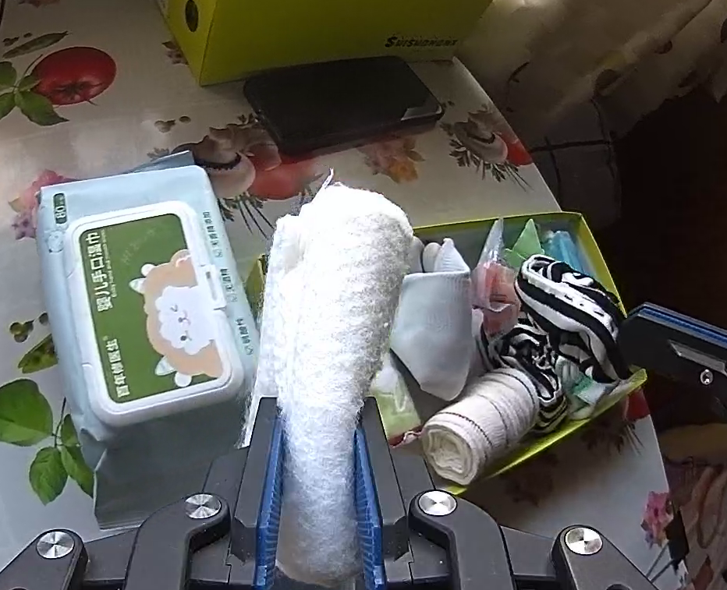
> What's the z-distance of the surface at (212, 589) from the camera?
64 millimeters
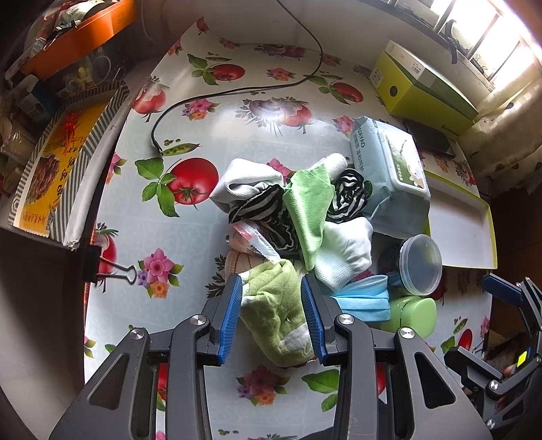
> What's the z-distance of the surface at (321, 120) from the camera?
303 millimeters
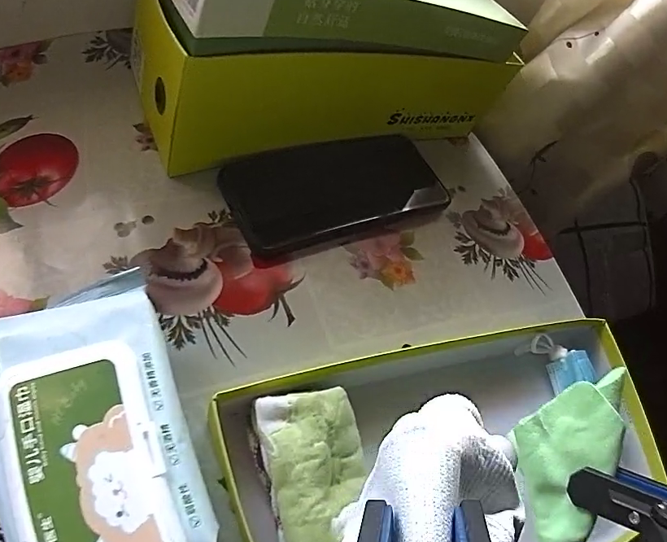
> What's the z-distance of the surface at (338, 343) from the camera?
295 millimeters
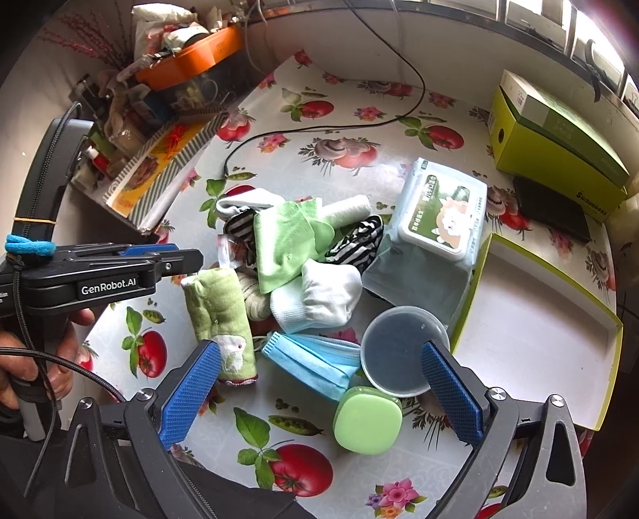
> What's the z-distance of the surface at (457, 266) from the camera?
186 millimeters
